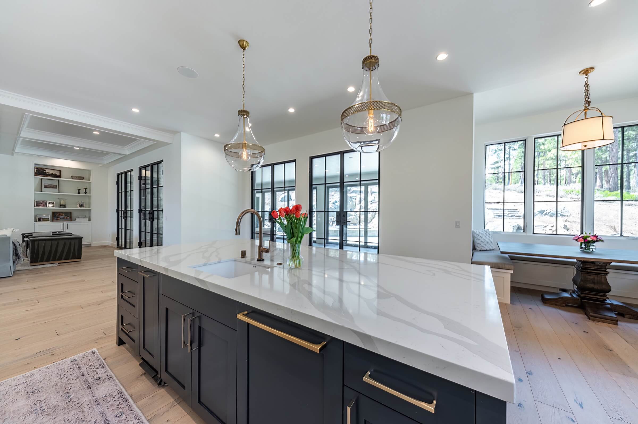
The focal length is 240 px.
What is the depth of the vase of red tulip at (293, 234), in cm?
147.4
